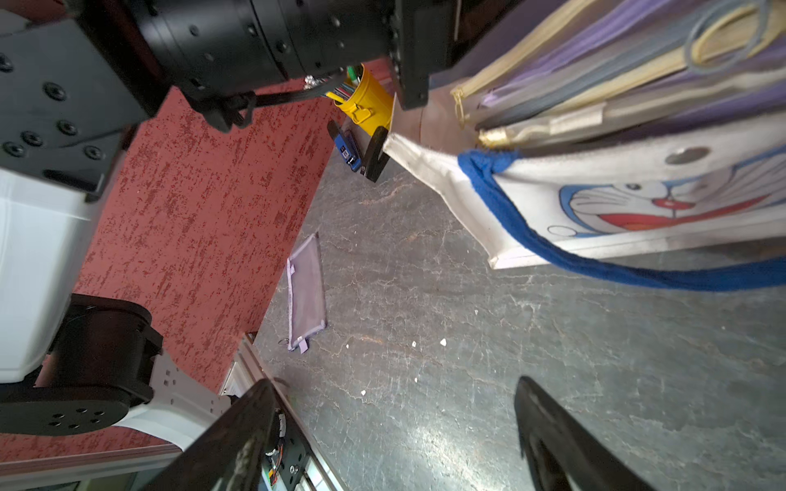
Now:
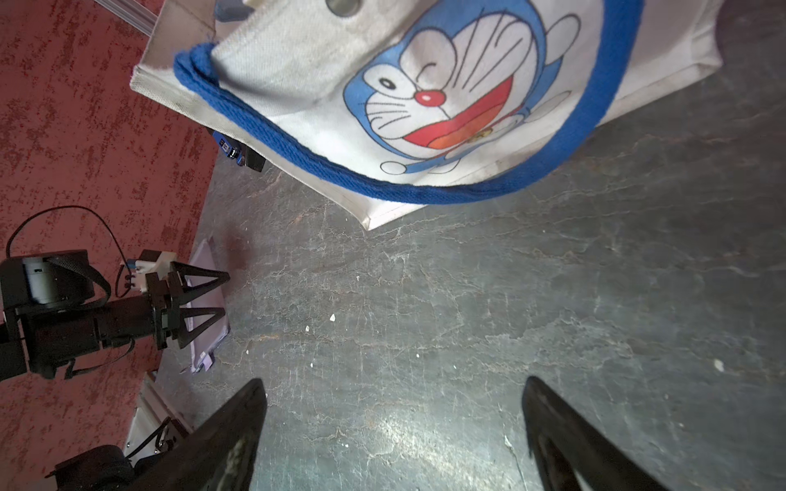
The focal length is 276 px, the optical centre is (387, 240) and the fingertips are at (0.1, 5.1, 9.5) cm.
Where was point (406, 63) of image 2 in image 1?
[684, 186]
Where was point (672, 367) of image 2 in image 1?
out of view
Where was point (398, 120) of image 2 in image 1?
[605, 204]
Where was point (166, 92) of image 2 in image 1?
[403, 153]
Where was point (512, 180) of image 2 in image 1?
[718, 280]
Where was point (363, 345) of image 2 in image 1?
[476, 379]
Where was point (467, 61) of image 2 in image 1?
[736, 184]
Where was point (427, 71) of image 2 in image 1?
[695, 191]
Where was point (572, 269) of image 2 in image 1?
[760, 379]
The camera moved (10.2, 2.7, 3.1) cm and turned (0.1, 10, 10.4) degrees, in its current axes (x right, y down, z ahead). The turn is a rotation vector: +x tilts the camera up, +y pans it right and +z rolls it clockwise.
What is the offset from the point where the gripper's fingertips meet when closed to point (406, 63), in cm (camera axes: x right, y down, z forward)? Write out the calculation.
Same point in image 1: (684, 186)
Lens distortion: small
Corrected for the turn = (684, 186) rotated by (-0.1, -10, -10.4) degrees = (584, 153)
Disparity in x = 584 - 406 = 178 px
Pixels from centre = 584 - 387 = 197 px
Depth = (focal length * move right - pixels from centre * move ahead) / disparity = (276 * 10.2 - 197 * 3.1) / 178 = (2815.2 - 610.7) / 178 = 2204.5 / 178 = 12.4 cm
Right of the camera ~ 0.8 cm
Down from the camera ~ -7.4 cm
From the fingertips = (right, down, depth) - fingertips = (0.8, -7.4, 12.4) - (0.1, 5.1, 9.5) = (0.7, -12.5, 2.9) cm
If I closed now, would that point be between the fingertips? no
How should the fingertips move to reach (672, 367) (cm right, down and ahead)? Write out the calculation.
Same point in image 1: out of view, so can't triangulate
Depth by eye ~ 17.5 cm
Right of the camera ~ 18.1 cm
Down from the camera ~ 7.5 cm
From the fingertips = (right, down, depth) - fingertips = (18.1, 7.5, 17.5) - (0.1, 5.1, 9.5) = (18.0, 2.4, 8.0) cm
If I closed now, would that point be between the fingertips? no
